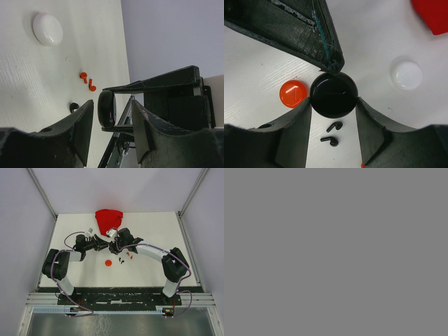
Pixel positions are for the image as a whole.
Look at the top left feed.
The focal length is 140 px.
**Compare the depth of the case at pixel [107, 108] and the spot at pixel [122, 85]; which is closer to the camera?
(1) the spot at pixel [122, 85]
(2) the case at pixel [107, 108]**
(2) the case at pixel [107, 108]

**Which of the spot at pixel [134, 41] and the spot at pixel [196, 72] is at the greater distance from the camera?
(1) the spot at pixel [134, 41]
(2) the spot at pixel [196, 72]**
(1) the spot at pixel [134, 41]

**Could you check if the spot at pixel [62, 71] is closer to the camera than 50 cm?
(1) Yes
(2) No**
(1) Yes

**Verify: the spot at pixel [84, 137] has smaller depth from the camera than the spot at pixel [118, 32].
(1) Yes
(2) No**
(1) Yes

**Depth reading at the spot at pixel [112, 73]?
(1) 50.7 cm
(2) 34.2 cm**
(1) 50.7 cm

